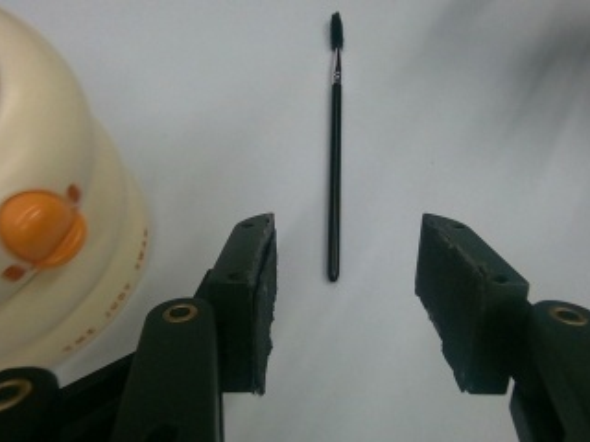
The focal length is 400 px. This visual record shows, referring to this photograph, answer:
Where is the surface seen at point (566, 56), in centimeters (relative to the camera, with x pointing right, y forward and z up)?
(18.8, 26.6, 11.4)

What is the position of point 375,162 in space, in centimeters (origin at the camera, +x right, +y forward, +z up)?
(4.4, 21.7, 3.2)

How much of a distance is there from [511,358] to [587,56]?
0.957 feet

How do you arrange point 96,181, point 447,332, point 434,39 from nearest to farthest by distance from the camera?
point 447,332 < point 96,181 < point 434,39

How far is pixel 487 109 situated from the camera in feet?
0.790

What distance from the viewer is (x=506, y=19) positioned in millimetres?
274

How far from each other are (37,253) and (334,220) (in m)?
0.128

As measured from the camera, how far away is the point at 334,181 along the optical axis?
206 mm

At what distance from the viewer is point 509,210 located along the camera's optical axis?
0.702 feet

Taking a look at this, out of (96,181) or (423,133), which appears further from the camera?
(423,133)

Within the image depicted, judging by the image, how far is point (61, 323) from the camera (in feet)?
0.456

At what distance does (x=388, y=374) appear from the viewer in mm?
175

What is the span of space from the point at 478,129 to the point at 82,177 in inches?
8.37

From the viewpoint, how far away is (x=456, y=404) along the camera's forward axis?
172 millimetres

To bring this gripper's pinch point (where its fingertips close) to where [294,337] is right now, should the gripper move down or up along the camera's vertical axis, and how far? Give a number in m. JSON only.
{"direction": "down", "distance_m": 0.044}

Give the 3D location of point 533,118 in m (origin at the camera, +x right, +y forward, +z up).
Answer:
(0.149, 0.241, 0.064)

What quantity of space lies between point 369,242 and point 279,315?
0.058 meters

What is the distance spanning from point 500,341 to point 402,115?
0.601ft

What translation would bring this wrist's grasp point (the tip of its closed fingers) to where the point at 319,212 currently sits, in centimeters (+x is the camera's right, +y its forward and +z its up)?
(-0.2, 8.9, 1.2)

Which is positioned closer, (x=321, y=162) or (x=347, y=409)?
(x=347, y=409)

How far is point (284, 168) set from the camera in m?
0.210

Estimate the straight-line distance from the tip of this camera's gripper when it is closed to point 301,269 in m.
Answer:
0.079

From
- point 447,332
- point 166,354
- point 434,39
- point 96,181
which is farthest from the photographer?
point 434,39

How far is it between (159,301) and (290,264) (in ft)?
0.197

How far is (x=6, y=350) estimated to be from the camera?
4.86 inches

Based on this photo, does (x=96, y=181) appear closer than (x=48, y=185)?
No

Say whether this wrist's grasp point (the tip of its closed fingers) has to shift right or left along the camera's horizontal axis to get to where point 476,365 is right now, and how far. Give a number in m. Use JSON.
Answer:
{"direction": "right", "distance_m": 0.019}
